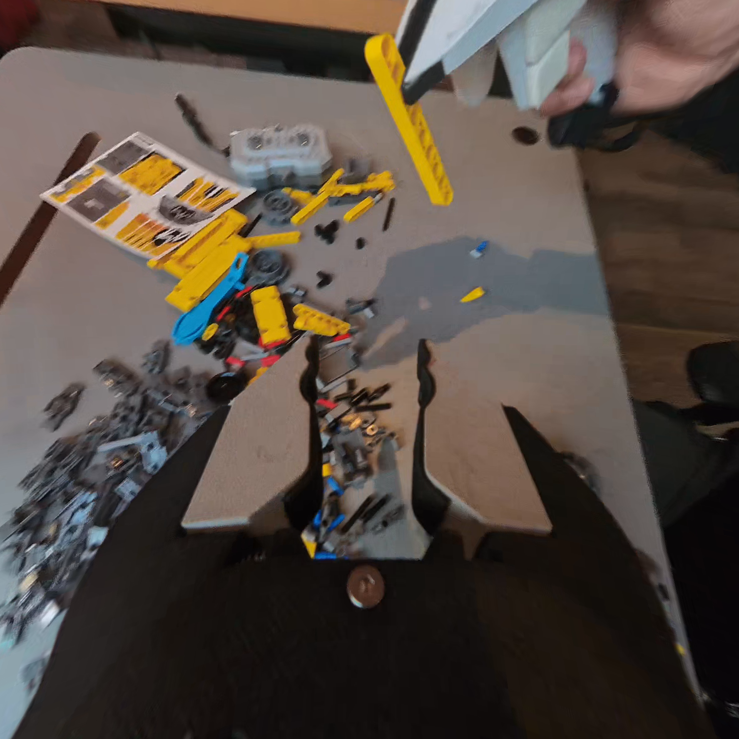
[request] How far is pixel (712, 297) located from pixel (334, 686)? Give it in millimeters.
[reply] 1753
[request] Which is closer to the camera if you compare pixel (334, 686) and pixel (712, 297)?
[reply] pixel (334, 686)
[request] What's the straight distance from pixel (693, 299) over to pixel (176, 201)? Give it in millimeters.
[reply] 1648
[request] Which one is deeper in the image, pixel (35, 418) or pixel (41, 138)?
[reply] pixel (41, 138)
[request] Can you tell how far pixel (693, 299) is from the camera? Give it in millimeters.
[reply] 1163
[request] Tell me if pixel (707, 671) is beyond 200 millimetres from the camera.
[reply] yes
